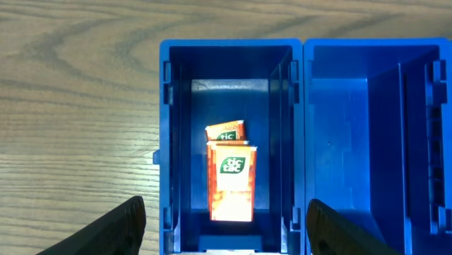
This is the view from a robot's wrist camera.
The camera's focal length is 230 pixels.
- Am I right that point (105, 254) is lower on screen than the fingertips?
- Yes.
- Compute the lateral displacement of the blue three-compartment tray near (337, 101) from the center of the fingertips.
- It comes to 10.6 centimeters to the right.
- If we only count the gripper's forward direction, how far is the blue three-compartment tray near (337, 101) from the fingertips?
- About 15.1 centimeters along the axis.
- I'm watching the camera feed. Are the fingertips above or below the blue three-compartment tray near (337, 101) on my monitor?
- In the 2D image, the fingertips are below the blue three-compartment tray near (337, 101).
